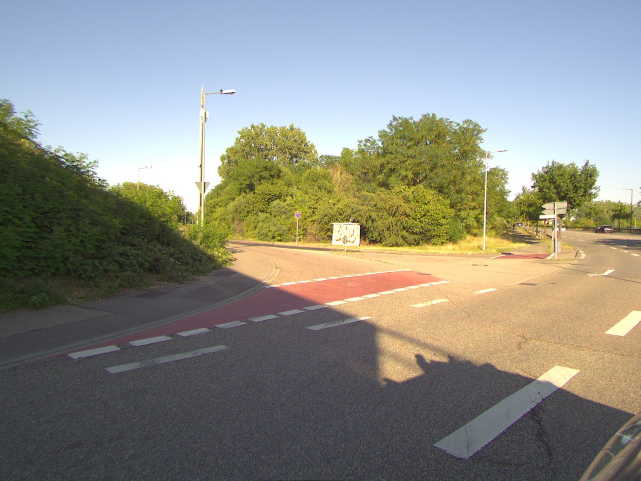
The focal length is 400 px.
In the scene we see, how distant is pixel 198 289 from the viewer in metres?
9.66

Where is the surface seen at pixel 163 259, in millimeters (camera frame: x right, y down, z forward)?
(-4182, 470, 10457)

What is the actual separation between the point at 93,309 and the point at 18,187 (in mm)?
3688

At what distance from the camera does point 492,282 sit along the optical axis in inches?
501

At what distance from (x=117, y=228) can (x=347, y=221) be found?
27.8 metres

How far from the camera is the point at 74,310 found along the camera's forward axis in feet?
22.7

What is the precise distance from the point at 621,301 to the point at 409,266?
881 cm

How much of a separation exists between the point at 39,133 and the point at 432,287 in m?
14.0

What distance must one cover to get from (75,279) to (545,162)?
4197 centimetres

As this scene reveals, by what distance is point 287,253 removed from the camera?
22114mm

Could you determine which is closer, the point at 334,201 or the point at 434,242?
the point at 434,242

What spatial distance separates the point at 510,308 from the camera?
8.31m

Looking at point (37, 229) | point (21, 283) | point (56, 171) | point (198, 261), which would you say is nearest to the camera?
point (21, 283)

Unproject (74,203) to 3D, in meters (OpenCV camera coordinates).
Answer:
(-5.86, -0.86, 9.29)

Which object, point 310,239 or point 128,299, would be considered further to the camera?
point 310,239

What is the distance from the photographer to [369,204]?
35551 millimetres

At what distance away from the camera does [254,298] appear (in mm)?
9003

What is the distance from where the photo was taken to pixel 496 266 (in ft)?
58.9

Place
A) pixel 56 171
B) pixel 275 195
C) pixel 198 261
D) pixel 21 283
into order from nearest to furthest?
pixel 21 283, pixel 56 171, pixel 198 261, pixel 275 195

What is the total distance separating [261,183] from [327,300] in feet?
135

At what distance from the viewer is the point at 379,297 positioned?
9.38 m

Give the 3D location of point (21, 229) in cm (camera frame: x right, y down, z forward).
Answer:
(-563, -20, 734)
